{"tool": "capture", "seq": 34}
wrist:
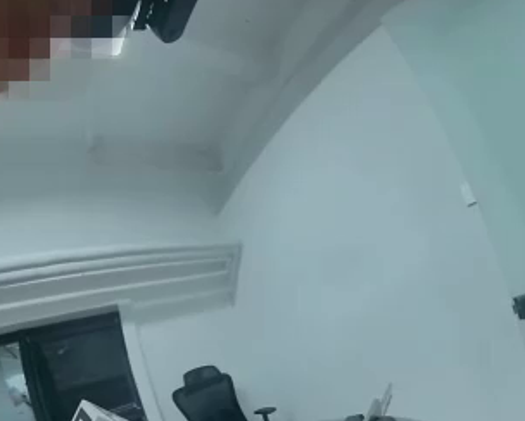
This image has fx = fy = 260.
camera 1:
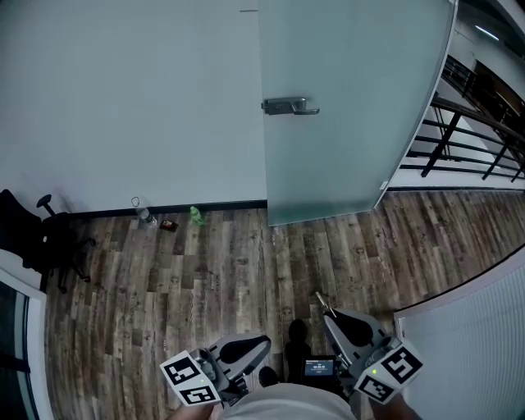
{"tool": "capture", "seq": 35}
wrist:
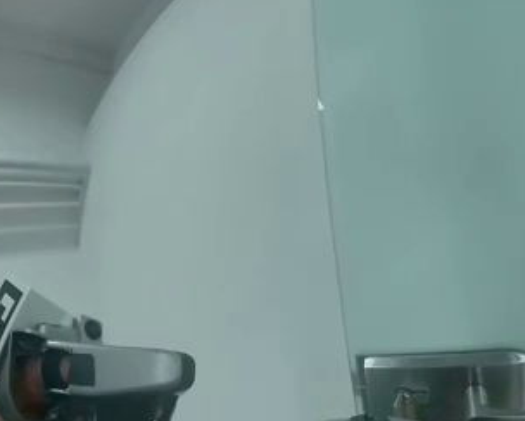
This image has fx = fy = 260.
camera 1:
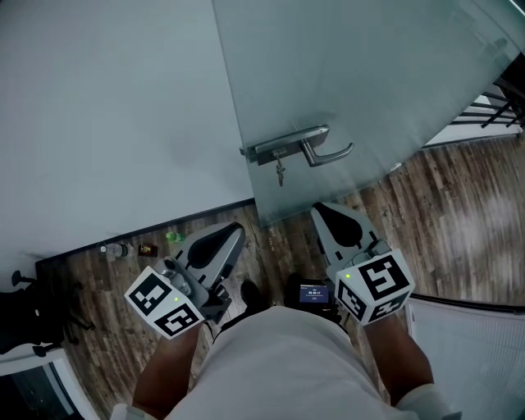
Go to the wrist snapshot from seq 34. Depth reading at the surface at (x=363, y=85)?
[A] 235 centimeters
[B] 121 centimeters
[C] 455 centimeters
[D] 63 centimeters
B
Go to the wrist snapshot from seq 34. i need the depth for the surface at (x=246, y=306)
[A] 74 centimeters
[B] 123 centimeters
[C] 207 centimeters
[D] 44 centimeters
C
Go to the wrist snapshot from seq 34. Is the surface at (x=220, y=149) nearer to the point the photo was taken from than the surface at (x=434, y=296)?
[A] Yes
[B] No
B
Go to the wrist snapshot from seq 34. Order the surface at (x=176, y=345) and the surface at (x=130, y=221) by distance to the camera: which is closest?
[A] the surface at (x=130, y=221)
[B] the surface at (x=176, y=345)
B
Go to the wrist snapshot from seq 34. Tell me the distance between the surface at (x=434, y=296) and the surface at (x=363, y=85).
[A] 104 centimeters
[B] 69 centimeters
A
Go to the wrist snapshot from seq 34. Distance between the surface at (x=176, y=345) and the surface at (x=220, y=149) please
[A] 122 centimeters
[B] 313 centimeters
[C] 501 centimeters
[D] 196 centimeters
D
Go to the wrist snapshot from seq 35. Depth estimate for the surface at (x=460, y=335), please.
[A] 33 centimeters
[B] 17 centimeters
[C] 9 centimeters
B
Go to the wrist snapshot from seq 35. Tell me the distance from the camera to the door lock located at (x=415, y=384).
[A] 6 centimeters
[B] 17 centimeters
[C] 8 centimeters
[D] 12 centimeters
B
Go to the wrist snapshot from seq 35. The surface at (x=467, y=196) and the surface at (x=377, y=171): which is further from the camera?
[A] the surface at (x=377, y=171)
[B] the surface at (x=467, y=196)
A
